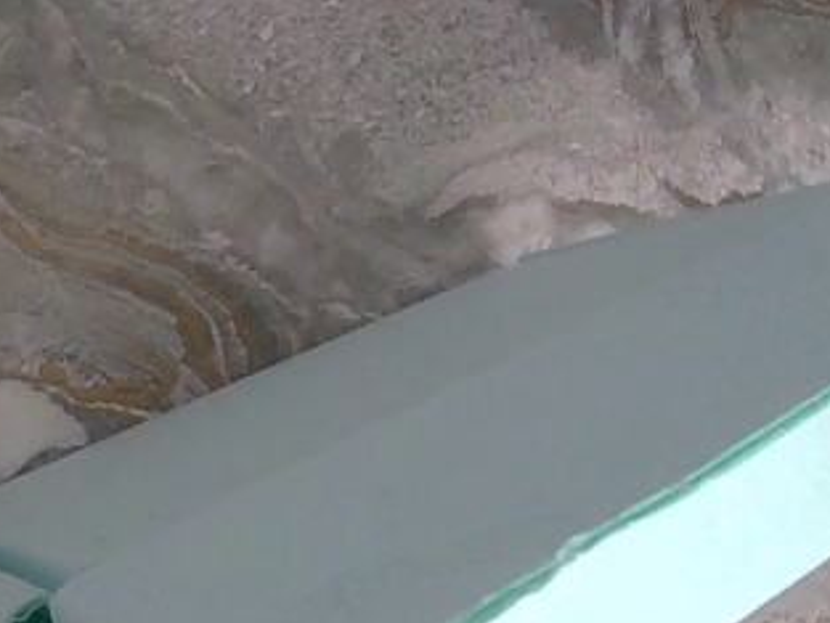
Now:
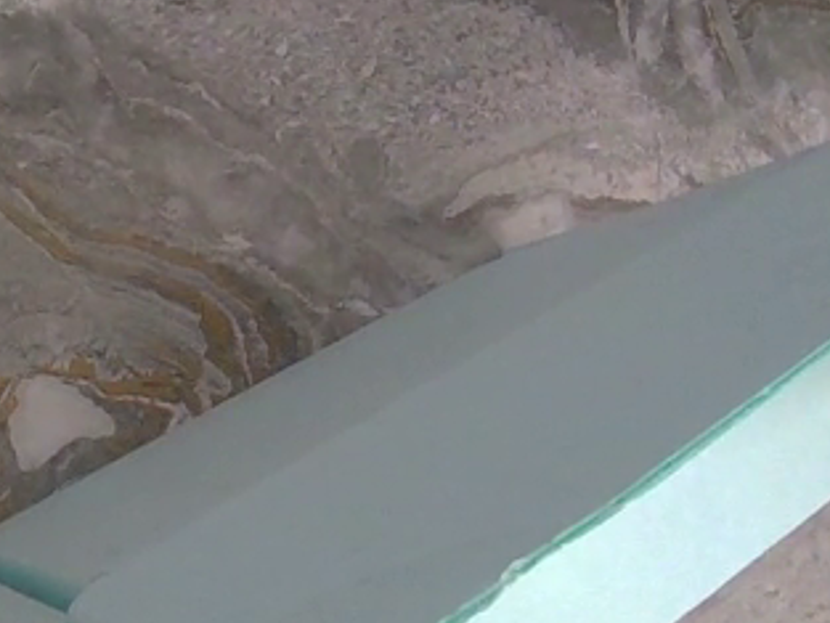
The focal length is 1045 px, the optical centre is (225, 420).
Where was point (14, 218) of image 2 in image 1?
out of view
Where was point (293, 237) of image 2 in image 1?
[274, 235]
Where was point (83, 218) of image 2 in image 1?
[55, 210]
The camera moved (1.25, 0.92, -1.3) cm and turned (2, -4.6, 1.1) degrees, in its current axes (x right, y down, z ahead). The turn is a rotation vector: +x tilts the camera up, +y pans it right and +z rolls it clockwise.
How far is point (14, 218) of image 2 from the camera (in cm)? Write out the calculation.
Same point in image 1: out of view, so can't triangulate
Depth by eye ≈ 21.5 cm
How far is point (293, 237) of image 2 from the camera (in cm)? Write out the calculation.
Same point in image 1: (274, 235)
Lens distortion: small
With the camera's turn undone = (274, 235) rotated by (-2, 4.6, -1.1) degrees = (355, 270)
Parallax in x = 355 − 293 = 62 px
Pixels from centre = 355 − 225 = 130 px
Depth = (focal length × move right − pixels from centre × move ahead) ÷ parallax = (1045 × 1.25 − 130 × (-1.3)) ÷ 62 = (1306.25 − (-169)) ÷ 62 = 1475.25 ÷ 62 = 23.8 cm
